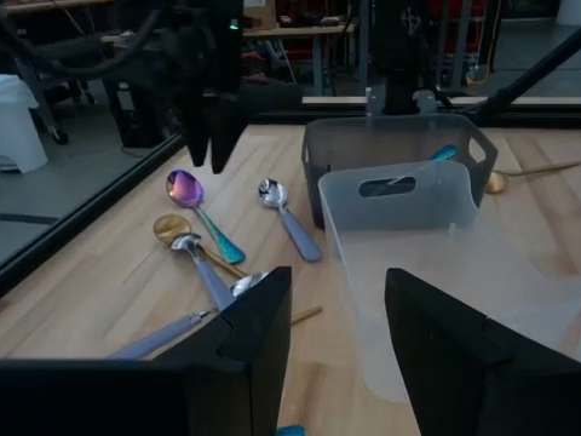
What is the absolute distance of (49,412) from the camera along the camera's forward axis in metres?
0.036

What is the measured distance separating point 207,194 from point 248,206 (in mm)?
72

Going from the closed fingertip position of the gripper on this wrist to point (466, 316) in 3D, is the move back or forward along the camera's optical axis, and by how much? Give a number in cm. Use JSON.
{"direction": "back", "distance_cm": 3.5}

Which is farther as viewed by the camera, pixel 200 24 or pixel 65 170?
pixel 65 170

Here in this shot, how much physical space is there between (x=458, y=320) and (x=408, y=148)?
47.1 cm

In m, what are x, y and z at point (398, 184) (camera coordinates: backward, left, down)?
(-0.373, -0.104, -0.032)

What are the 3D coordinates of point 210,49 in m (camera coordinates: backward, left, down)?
(-0.332, 0.067, -0.141)

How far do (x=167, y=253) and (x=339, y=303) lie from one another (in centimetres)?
19.3

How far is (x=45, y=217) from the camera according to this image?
7.574 ft

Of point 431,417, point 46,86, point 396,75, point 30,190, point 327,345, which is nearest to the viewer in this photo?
point 431,417

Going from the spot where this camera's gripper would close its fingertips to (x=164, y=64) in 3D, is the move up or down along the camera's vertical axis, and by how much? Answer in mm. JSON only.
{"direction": "up", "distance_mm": 140}

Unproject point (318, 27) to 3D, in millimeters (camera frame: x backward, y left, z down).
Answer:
(-2664, -195, -1298)

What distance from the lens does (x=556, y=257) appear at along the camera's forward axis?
0.354 meters

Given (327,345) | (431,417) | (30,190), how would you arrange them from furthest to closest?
1. (30,190)
2. (327,345)
3. (431,417)

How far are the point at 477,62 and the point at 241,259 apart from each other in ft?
12.226

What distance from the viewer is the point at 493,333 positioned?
67 mm

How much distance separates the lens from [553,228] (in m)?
0.393

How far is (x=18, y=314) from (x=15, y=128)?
303.5 cm

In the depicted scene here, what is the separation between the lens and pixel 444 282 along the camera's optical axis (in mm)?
338

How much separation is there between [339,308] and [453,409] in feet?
0.859

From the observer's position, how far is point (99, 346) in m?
0.314

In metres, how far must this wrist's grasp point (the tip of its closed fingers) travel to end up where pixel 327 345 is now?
0.201

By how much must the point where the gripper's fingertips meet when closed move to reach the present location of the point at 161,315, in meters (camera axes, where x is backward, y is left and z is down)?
(-0.229, 0.125, 0.063)

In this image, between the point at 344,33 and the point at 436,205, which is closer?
the point at 436,205

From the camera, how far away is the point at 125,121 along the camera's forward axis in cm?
306.0

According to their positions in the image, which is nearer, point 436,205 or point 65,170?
point 436,205

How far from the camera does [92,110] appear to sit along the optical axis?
4.111 meters
